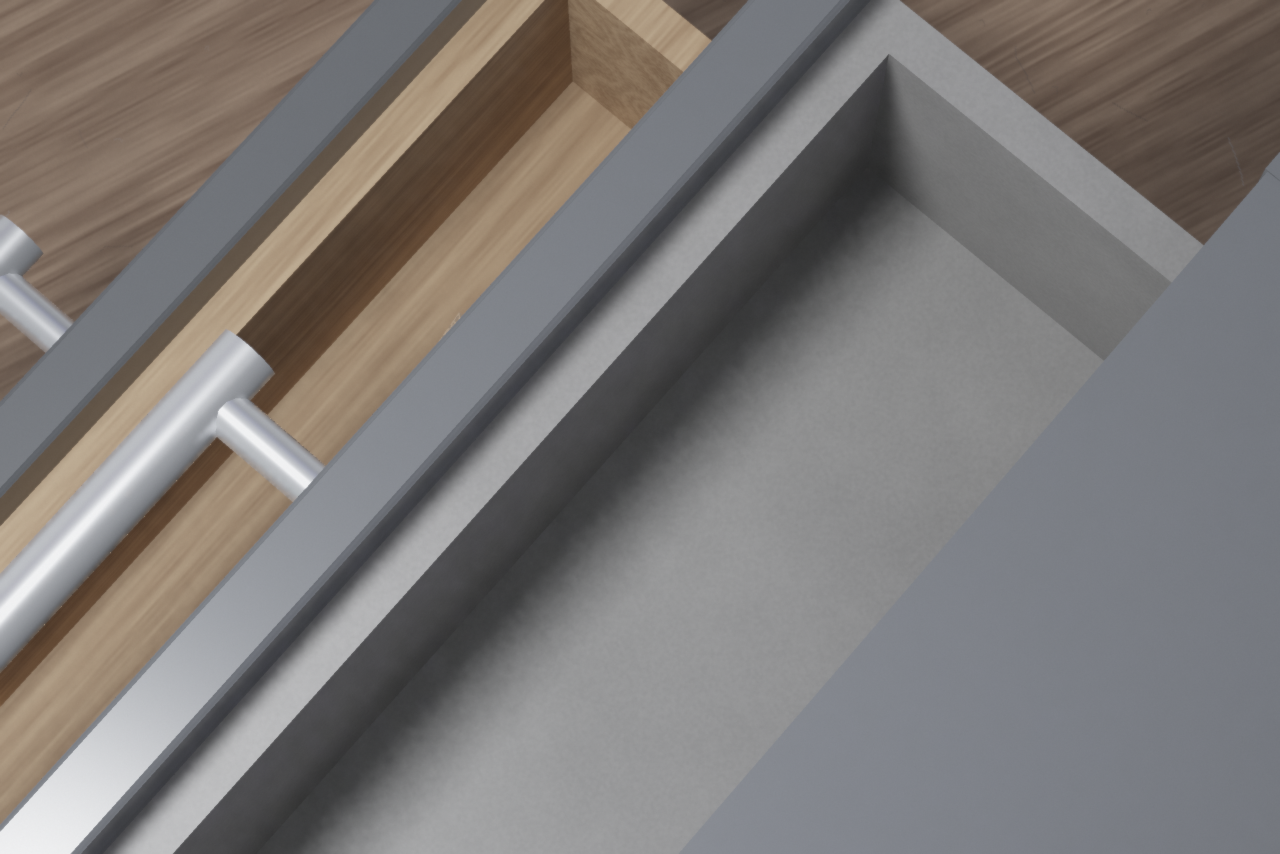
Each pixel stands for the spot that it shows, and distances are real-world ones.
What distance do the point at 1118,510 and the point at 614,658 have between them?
0.114 meters

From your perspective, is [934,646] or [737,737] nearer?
[934,646]

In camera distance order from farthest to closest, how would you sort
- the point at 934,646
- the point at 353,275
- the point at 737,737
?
the point at 353,275 → the point at 737,737 → the point at 934,646

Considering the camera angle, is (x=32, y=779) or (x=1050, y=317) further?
(x=32, y=779)

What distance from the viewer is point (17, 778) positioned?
71.3 cm

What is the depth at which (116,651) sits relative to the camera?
719mm

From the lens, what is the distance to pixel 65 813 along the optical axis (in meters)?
0.548

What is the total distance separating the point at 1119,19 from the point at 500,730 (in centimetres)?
30.4

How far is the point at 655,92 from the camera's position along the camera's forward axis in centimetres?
70.8

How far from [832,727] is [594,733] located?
0.094 meters

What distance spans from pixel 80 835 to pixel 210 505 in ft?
0.602

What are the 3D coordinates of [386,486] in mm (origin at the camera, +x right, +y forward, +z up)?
(-38, 560, -9)

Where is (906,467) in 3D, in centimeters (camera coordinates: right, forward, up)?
(4.6, 63.6, -0.7)

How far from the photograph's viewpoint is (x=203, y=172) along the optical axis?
848mm

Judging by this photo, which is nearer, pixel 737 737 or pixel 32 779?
pixel 737 737

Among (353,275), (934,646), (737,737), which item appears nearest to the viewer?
(934,646)

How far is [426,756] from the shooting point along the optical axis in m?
0.624

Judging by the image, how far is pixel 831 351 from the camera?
0.641 m

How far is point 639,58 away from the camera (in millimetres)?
697

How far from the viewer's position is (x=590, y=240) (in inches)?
22.40

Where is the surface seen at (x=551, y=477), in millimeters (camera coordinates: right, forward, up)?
(-14, 604, -8)

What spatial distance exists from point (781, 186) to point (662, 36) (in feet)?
0.325

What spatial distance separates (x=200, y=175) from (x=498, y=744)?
0.854 feet
